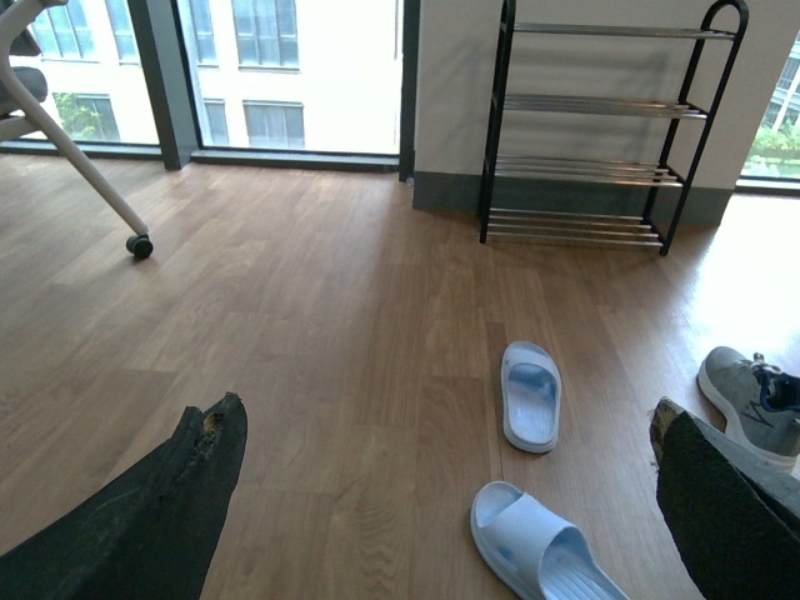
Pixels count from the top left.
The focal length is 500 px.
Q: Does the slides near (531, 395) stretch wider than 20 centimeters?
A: No.
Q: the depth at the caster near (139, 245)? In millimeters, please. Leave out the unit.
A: 1229
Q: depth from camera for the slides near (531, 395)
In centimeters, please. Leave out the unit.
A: 81.1
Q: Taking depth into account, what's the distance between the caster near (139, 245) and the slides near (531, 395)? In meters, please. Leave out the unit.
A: 1.001
